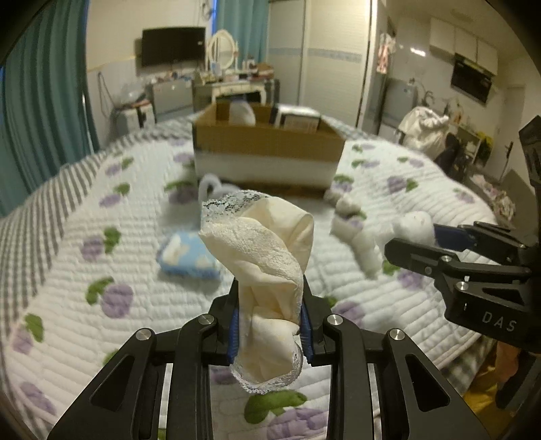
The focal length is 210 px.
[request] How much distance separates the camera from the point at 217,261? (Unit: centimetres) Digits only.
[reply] 20.2
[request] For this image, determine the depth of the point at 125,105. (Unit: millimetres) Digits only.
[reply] 1236
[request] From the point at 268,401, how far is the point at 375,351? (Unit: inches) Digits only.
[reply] 4.6
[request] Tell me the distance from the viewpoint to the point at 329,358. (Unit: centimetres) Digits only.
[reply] 6.4
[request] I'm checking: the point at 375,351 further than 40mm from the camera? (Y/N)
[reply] Y
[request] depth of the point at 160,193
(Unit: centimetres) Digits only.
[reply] 30.3
